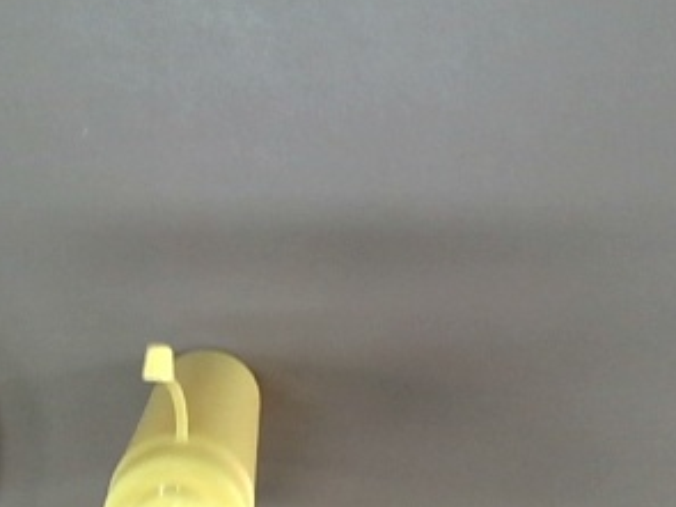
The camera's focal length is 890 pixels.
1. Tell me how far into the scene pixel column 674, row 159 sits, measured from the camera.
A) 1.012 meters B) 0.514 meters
B) 0.514 meters
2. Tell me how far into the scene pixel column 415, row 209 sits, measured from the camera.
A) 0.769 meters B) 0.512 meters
B) 0.512 meters
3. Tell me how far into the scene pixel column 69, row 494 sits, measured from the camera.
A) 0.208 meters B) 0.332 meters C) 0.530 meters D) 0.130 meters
C) 0.530 meters
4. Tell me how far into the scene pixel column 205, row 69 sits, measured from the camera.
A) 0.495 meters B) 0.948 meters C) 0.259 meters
A) 0.495 meters
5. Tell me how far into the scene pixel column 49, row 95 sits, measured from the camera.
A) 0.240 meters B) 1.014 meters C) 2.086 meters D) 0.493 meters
D) 0.493 meters
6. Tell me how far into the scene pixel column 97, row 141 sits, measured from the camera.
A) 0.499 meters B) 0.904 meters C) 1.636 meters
A) 0.499 meters
